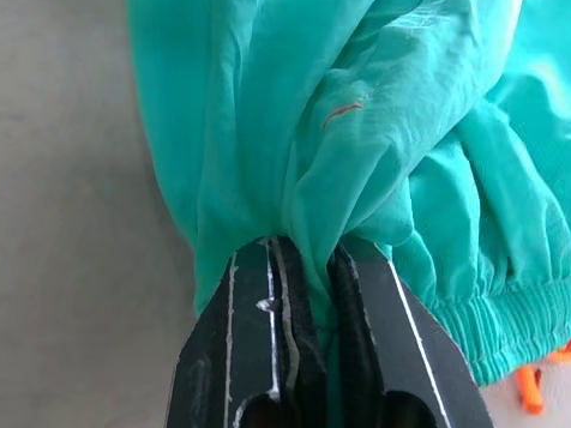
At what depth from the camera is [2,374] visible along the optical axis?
10.9cm

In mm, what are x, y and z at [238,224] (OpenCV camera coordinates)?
(-11, 2, 104)

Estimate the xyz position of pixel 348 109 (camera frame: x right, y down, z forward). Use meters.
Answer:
(0.012, -0.020, 0.090)

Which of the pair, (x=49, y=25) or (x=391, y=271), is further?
(x=49, y=25)

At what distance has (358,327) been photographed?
0.07 m

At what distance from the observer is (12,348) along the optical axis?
4.35 inches

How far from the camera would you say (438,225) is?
11.2 centimetres

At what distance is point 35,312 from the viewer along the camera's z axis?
0.375 feet

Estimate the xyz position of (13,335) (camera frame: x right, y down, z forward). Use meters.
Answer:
(-0.067, 0.030, 0.111)

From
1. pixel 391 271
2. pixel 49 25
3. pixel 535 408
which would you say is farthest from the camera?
pixel 535 408

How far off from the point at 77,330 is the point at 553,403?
0.18m

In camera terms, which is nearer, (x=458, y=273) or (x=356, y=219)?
(x=356, y=219)

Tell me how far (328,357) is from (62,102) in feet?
0.34

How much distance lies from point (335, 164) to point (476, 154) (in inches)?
2.37

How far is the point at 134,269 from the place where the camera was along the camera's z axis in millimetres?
126

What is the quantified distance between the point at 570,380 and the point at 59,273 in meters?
0.20

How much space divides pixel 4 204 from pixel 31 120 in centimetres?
2.4

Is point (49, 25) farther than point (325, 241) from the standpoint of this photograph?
Yes

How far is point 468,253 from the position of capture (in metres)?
0.11

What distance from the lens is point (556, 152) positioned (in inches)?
5.36

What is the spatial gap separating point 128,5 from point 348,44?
0.215 feet

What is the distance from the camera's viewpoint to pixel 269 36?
11.1 centimetres

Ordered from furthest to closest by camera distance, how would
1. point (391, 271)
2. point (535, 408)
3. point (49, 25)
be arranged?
1. point (535, 408)
2. point (49, 25)
3. point (391, 271)
